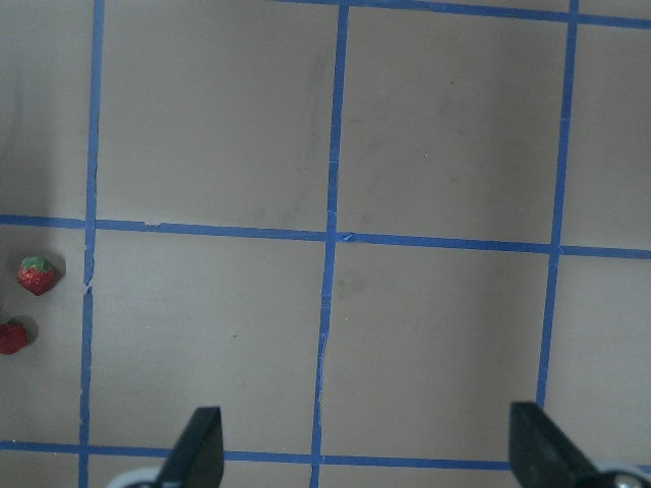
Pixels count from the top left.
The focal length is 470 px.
Report the depth value at the spot at (150, 72). I need it in inches.
18.3

What's the distance between the spot at (63, 404) and the spot at (622, 192) in inches?
24.3

How far is the spot at (622, 192) from where the picture was taken in inches?
19.2

